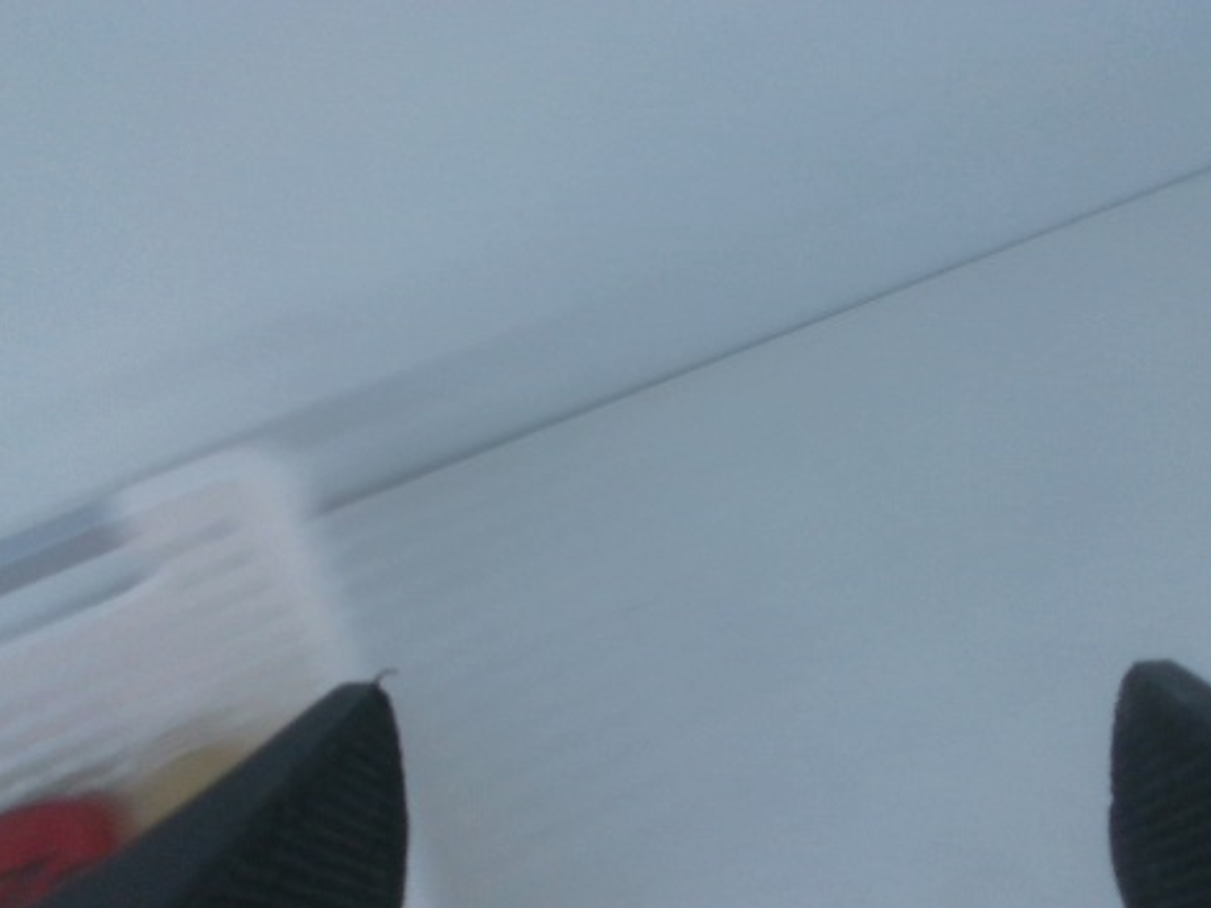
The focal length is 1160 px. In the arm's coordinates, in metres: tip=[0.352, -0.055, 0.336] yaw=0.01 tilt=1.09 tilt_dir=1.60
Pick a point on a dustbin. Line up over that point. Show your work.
Dustbin: at (230, 556)
Spot straight below the gripper: below the image
Gap right in the image ≈ -0.220 m
Gap up in the image ≈ 0.233 m
Image right, in the arm's axes = (cos(yaw), sin(yaw)) = (cos(0.01), sin(0.01)) = (1.000, 0.010)
Image up, in the arm's axes = (-sin(yaw), cos(yaw)) = (-0.010, 1.000)
Move = gap right × image right + gap up × image up = -0.220 × (1.000, 0.010) + 0.233 × (-0.010, 1.000) = (-0.222, 0.231) m
Target = tip + move = (0.352, -0.055) + (-0.222, 0.231) = (0.130, 0.176) m
Distance to move = √((-0.222)² + 0.231²) = 0.320 m
Lined up before the move (within 0.02 m)? 0.320 ≥ 0.02, so no
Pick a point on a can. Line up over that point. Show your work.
Can: at (34, 850)
Spot straight below the gripper: below the image
Gap right in the image ≈ -0.277 m
Gap up in the image ≈ 0.123 m
Image right, in the arm's axes = (cos(yaw), sin(yaw)) = (cos(0.01), sin(0.01)) = (1.000, 0.010)
Image up, in the arm's axes = (-sin(yaw), cos(yaw)) = (-0.010, 1.000)
Move = gap right × image right + gap up × image up = -0.277 × (1.000, 0.010) + 0.123 × (-0.010, 1.000) = (-0.278, 0.120) m
Target = tip + move = (0.352, -0.055) + (-0.278, 0.120) = (0.074, 0.065) m
Distance to move = √((-0.278)² + 0.120²) = 0.303 m
Lined up before the move (within 0.02 m)? 0.303 ≥ 0.02, so no
